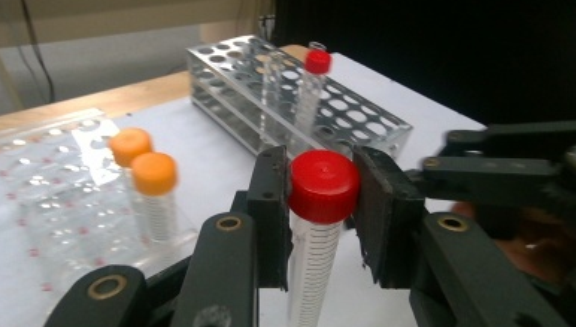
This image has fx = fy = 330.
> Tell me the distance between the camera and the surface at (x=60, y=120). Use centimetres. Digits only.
24.7
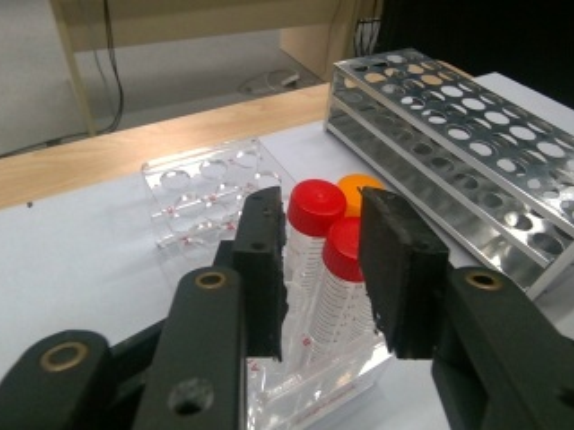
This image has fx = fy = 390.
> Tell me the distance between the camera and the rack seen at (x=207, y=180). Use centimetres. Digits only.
22.8
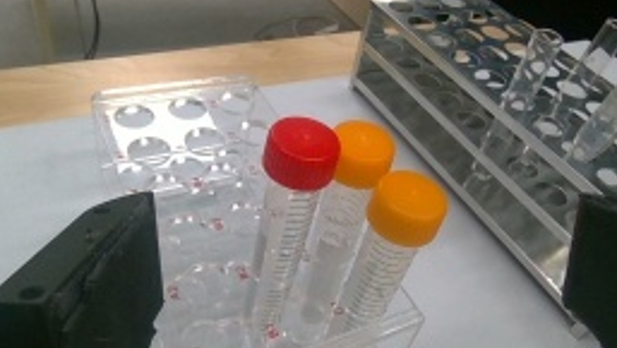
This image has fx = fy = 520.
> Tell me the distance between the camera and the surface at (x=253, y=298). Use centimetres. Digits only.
17.2
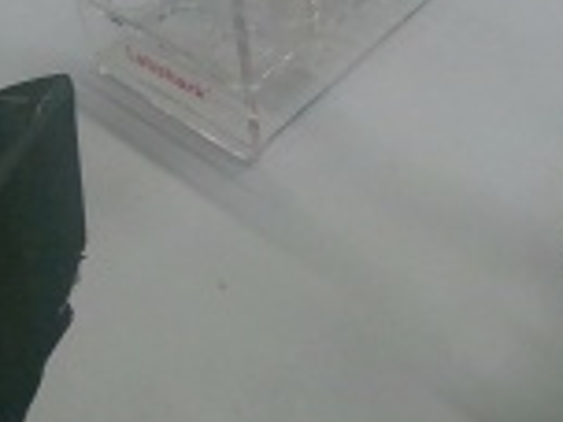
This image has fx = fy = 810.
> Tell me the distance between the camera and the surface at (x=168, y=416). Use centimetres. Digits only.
20.8
